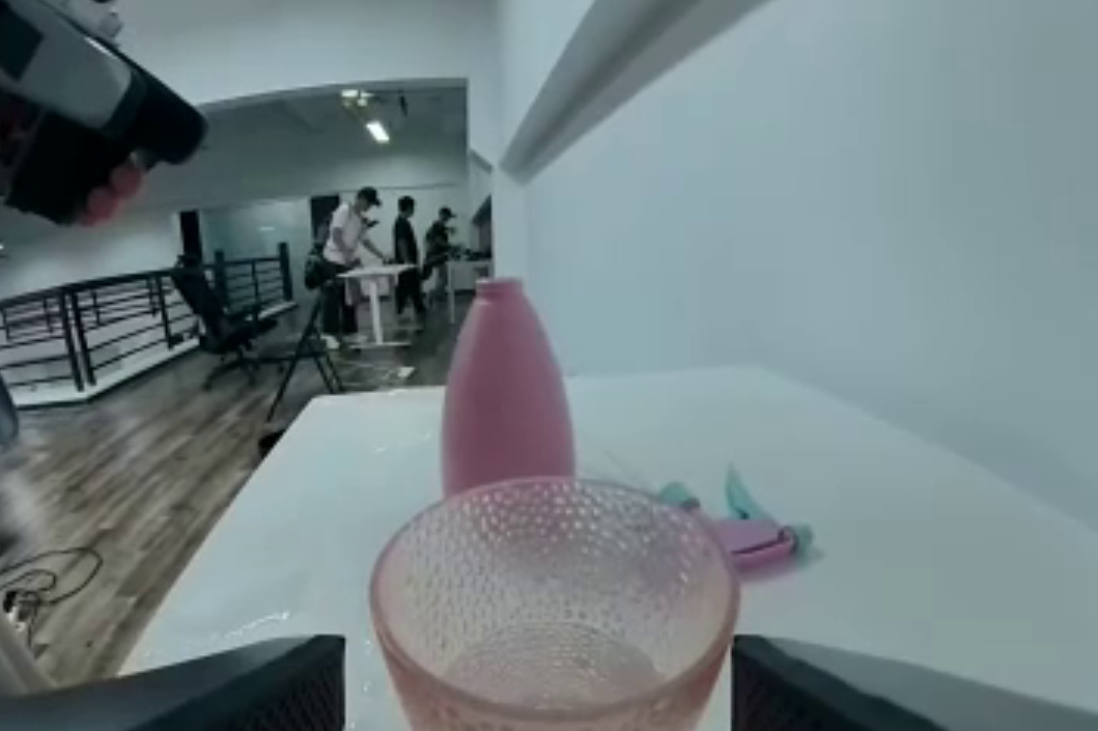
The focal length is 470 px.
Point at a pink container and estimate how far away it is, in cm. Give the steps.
Location: (505, 427)
Opposite edges: (449, 390), (557, 376)
Apparent span = sqrt((557 - 449)**2 + (390 - 376)**2) = 109 px
Physical span ~ 6.2 cm
Depth = focal length * physical span / apparent span = 470 * 6.2 / 109 = 26.7 cm
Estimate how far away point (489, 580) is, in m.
0.13
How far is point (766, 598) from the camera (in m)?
0.22
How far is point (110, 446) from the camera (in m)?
2.46
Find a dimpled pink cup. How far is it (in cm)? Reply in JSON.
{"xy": [552, 620], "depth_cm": 13.2}
